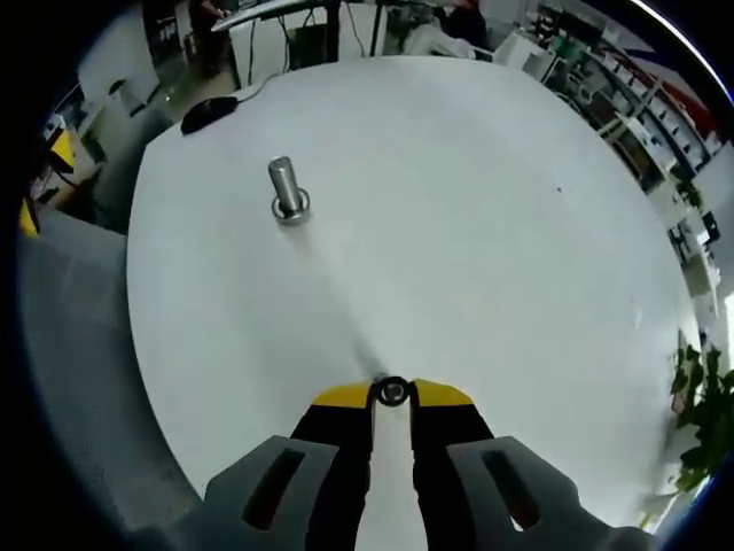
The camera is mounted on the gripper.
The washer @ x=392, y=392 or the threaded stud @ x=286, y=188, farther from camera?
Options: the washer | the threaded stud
the threaded stud
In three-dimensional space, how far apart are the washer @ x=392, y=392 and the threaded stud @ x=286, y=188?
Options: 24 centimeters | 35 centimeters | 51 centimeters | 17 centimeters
17 centimeters
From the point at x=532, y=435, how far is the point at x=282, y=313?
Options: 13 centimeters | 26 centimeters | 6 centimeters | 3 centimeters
26 centimeters
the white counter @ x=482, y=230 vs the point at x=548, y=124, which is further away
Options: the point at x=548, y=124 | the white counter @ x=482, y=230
the point at x=548, y=124
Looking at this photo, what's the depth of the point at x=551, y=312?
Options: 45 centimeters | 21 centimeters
21 centimeters
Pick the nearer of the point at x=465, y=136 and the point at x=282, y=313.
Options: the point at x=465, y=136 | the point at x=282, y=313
the point at x=282, y=313
